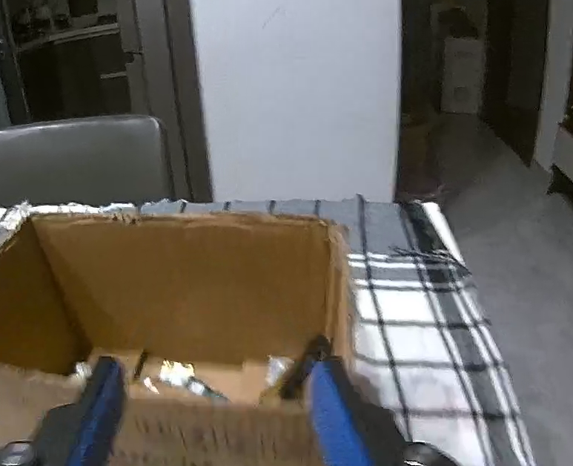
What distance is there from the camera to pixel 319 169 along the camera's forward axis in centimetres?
144.4

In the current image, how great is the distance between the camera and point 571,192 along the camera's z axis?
210.9cm

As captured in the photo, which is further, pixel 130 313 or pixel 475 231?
pixel 475 231

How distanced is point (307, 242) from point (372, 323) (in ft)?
0.538

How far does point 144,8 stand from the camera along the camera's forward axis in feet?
4.385

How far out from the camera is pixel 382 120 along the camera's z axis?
134.6cm

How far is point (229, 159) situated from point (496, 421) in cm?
122.9

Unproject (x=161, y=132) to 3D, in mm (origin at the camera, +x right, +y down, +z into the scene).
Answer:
(-187, -155, 668)

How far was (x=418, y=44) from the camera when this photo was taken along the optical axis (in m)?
3.142

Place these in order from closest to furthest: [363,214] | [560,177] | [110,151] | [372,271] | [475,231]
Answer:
[372,271], [363,214], [110,151], [475,231], [560,177]

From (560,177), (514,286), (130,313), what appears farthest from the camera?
(560,177)

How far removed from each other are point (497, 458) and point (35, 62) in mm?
3672

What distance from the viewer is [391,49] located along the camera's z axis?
4.019ft

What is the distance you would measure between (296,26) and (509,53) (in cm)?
214.6

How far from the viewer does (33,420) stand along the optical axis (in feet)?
0.673

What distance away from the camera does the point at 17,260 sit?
0.950 ft

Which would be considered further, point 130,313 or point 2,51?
point 2,51

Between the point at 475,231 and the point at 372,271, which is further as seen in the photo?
the point at 475,231

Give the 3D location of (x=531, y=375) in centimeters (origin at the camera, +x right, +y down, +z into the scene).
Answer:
(77.9, 42.9, 123.0)

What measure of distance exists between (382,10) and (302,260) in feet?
3.620

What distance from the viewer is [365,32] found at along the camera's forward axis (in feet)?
3.945

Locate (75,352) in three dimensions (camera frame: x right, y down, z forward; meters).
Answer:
(-0.190, 0.110, 0.376)

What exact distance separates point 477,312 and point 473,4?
3279 mm
